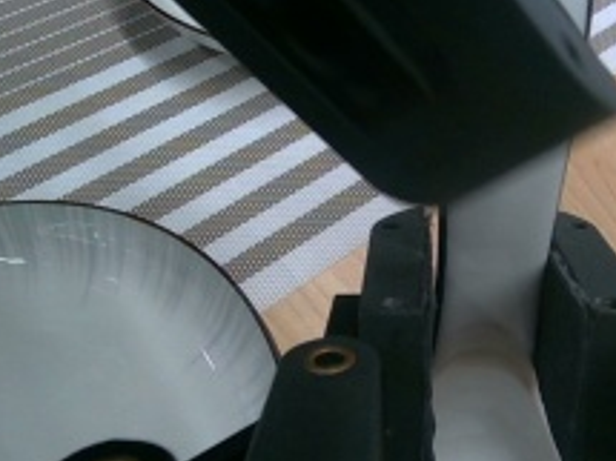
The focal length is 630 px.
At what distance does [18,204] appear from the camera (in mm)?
222

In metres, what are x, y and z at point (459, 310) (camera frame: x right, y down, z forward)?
(0.022, 0.011, 0.086)

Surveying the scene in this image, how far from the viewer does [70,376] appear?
0.713ft

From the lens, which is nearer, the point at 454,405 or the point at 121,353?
the point at 454,405

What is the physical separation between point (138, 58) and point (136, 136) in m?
0.049

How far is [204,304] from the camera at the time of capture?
210 millimetres

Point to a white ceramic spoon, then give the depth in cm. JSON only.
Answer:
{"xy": [491, 313], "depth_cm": 8.6}

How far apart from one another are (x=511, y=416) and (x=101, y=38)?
0.296 metres

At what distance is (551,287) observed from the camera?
0.081 metres

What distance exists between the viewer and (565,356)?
0.246 ft

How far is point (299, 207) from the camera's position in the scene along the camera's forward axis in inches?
10.30

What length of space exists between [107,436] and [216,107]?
150 millimetres

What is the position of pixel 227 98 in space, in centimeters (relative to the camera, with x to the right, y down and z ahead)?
(-3.5, -6.1, 29.7)

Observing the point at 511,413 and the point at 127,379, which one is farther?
the point at 127,379

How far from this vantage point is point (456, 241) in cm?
8.6

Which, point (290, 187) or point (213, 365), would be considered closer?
point (213, 365)

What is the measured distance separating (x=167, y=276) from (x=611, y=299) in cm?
16.8

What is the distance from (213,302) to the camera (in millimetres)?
206
